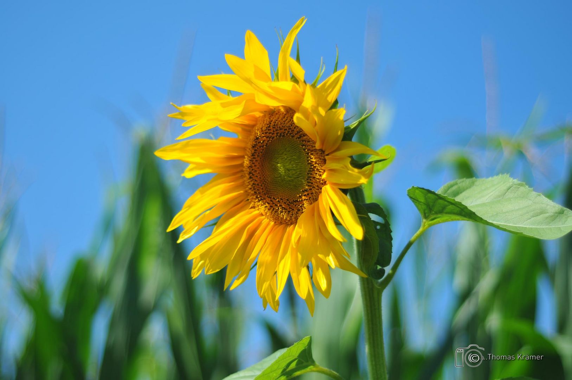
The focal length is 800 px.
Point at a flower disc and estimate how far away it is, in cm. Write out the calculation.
Position in the image: (282, 168)
Edge pixels: (276, 109), (289, 222)
Span in pixels = √((289 − 276)² + (222 − 109)²) = 114 px
True span ≈ 7.9 cm
Distance from the camera = focal length × true span / span in pixels = 800 × 7.9 / 114 = 55.4 cm
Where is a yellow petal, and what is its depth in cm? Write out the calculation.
Position in the image: (284, 260)
Edge pixels: (277, 297), (290, 225)
Span in pixels = √((290 − 277)² + (297 − 225)²) = 73 px
True span ≈ 4.9 cm
Distance from the camera = focal length × true span / span in pixels = 800 × 4.9 / 73 = 53.7 cm
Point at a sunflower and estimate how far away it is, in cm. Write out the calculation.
Position in the image: (270, 175)
Edge pixels: (249, 31), (277, 310)
Span in pixels = √((277 − 249)² + (310 − 31)²) = 280 px
True span ≈ 19.1 cm
Distance from the camera = focal length × true span / span in pixels = 800 × 19.1 / 280 = 54.6 cm
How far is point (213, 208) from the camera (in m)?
0.58
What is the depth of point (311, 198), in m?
0.54
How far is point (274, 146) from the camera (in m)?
0.56
